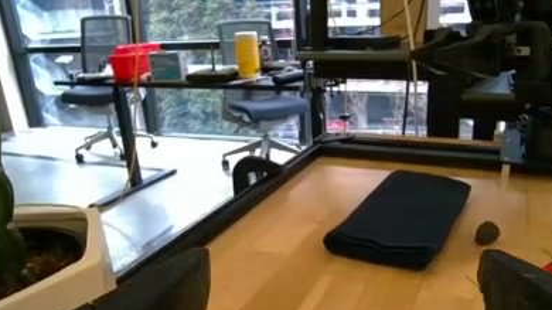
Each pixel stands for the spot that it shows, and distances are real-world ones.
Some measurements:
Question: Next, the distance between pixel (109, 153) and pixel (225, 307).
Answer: 3.61 meters

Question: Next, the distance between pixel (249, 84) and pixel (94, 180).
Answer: 1.67 meters

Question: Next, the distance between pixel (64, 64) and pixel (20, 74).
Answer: 0.54 meters

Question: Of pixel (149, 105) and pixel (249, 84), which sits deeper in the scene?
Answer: Pixel (149, 105)

